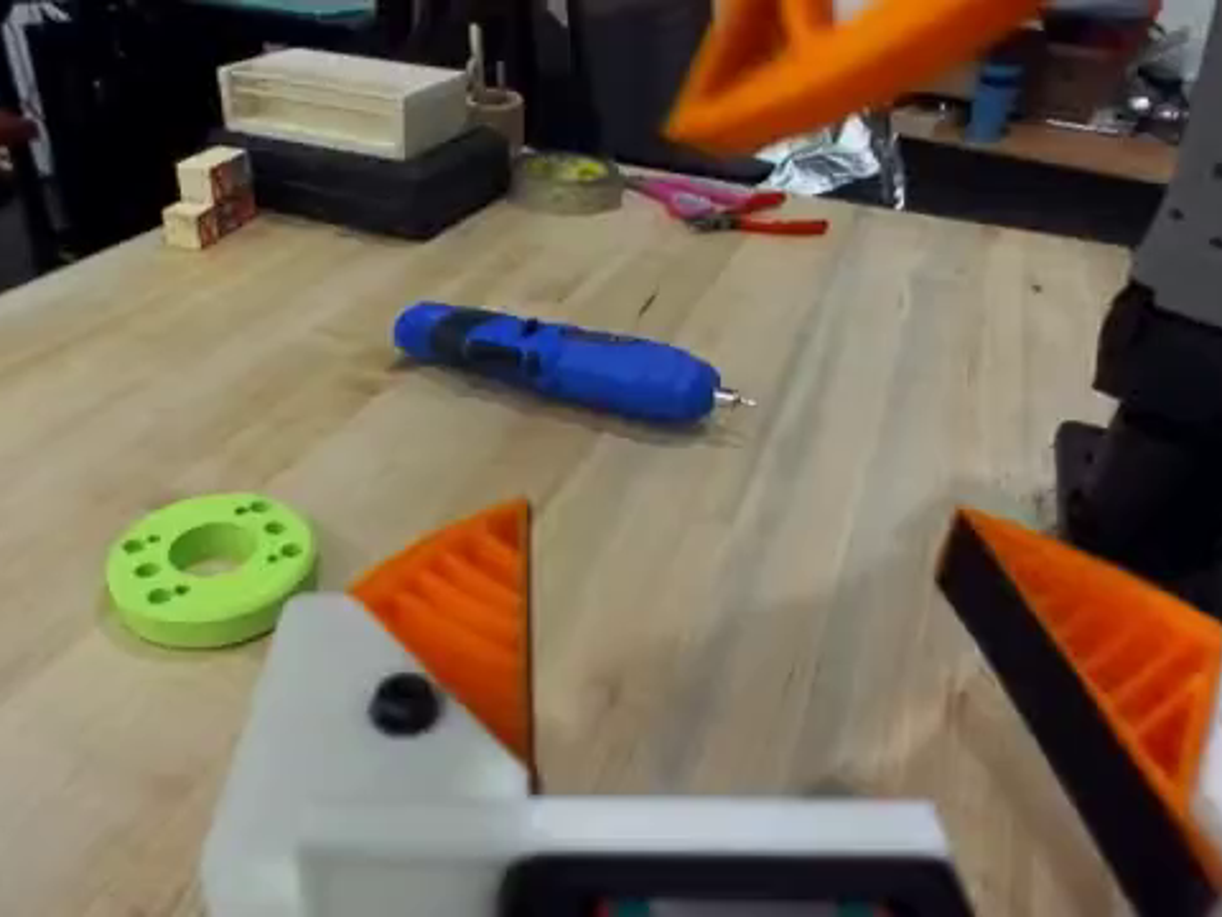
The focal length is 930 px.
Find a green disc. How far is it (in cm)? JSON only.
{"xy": [212, 559], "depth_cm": 42.7}
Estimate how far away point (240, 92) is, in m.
0.811
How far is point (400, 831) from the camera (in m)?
0.107
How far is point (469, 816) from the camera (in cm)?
10.7
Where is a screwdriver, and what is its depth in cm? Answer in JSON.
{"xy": [619, 373], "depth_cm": 52.9}
